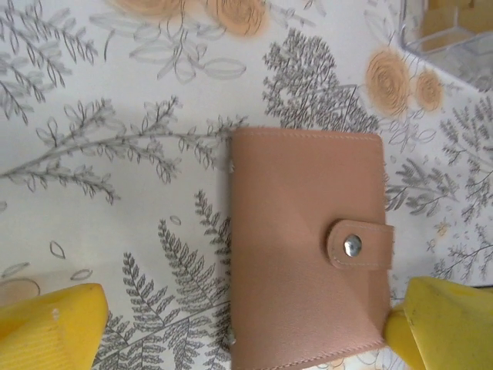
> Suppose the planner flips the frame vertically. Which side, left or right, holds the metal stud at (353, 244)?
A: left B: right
B: right
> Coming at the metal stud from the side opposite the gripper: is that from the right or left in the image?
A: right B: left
A: right
